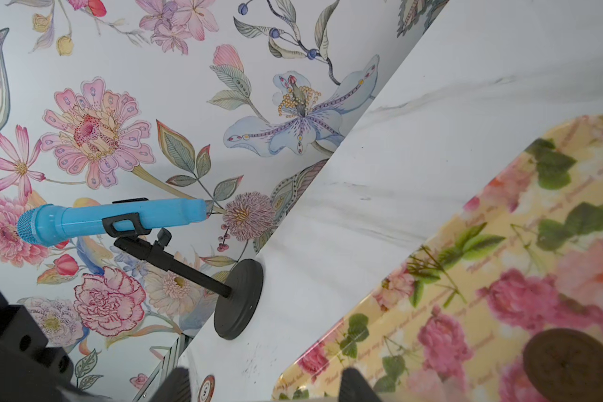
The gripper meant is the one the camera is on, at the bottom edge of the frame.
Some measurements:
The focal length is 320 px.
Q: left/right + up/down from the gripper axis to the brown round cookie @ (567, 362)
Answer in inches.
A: 5.0 inches right, 1.0 inches down.
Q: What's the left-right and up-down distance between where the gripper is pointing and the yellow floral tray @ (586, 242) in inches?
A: 6.1 inches right, 0.3 inches up.
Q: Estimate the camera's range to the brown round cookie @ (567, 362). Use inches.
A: 5.2 inches.
